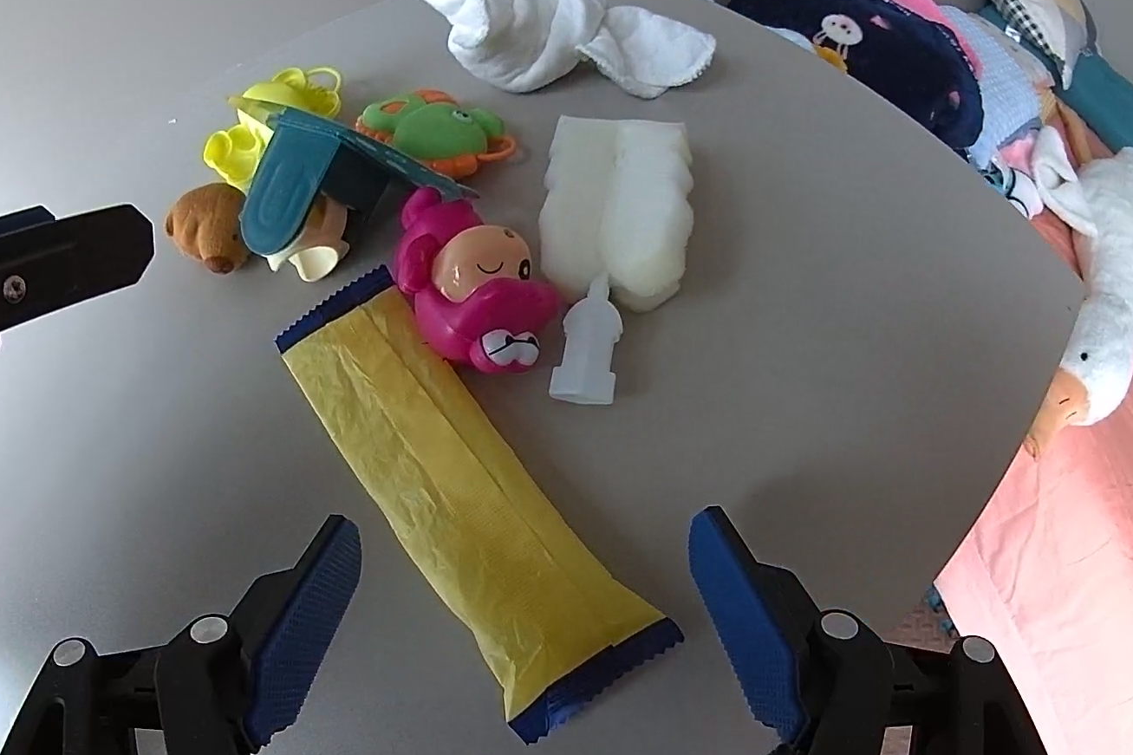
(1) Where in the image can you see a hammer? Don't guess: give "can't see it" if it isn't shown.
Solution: can't see it
(2) Locate the white towel with one point. Don't guess: give "can't see it" if it isn't shown.
Solution: [558, 30]
(3) Give the pixel coordinates of the long yellow wrapper. Don't guess: give "can't see it" if it isn't shown.
Solution: [461, 485]
(4) Point to the small white bottle, then give the depth in inches. Don't guess: give "can't see it" if it isn't shown.
Solution: [589, 355], 5.7 inches
